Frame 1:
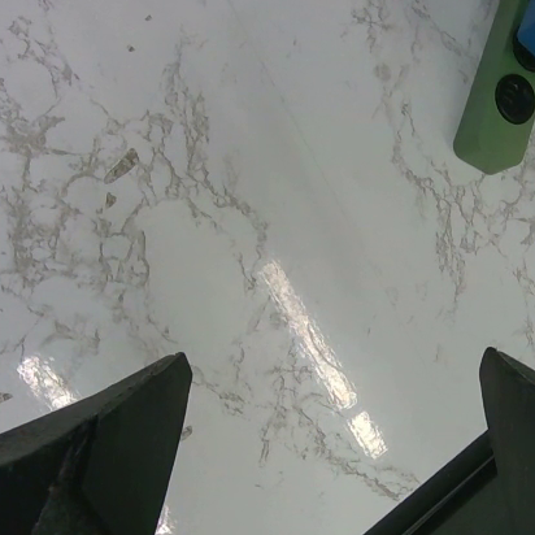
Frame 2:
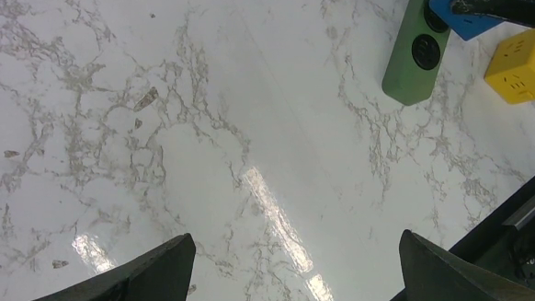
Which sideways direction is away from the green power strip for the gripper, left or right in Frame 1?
Left

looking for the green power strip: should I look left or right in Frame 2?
Right

